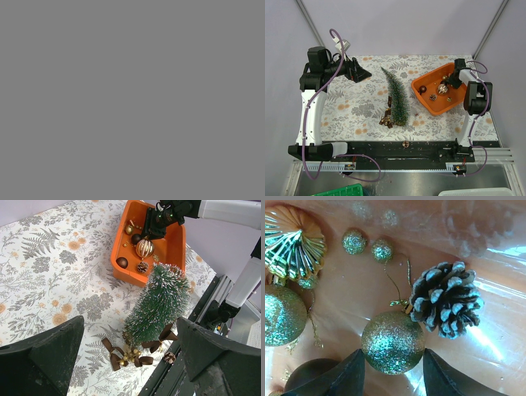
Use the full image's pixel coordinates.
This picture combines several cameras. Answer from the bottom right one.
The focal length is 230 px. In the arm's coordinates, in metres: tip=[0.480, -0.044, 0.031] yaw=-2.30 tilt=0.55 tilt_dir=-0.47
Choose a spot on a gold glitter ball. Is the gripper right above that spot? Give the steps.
Gold glitter ball: at (393, 342)
Going straight down, the gripper lands at: (392, 356)
Gap right in the picture ≈ 0.003 m
Gap up in the picture ≈ 0.015 m
Picture right, in the arm's axes = (cos(yaw), sin(yaw)) = (cos(-2.30), sin(-2.30)) = (-0.666, -0.746)
Picture up, in the arm's axes = (-sin(yaw), cos(yaw)) = (0.746, -0.666)
Move = gap right · picture right + gap up · picture up = 0.003 · (-0.666, -0.746) + 0.015 · (0.746, -0.666) = (0.009, -0.012) m
New position = tip + move = (0.480, -0.044) + (0.009, -0.012) = (0.489, -0.056) m
Length of the move = √(0.009² + (-0.012)²) = 0.015 m
Lined up (within 0.02 m)? 0.015 < 0.02, so yes
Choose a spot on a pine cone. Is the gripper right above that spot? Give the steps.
Pine cone: at (446, 299)
Going straight down, the gripper lands at: (392, 356)
Gap right in the picture ≈ 0.031 m
Gap up in the picture ≈ 0.042 m
Picture right, in the arm's axes = (cos(yaw), sin(yaw)) = (cos(-2.30), sin(-2.30)) = (-0.666, -0.746)
Picture up, in the arm's axes = (-sin(yaw), cos(yaw)) = (0.746, -0.666)
Move = gap right · picture right + gap up · picture up = 0.031 · (-0.666, -0.746) + 0.042 · (0.746, -0.666) = (0.011, -0.051) m
New position = tip + move = (0.480, -0.044) + (0.011, -0.051) = (0.491, -0.095) m
Length of the move = √(0.011² + (-0.051)²) = 0.052 m
Lined up (within 0.02 m)? 0.052 ≥ 0.02, so no
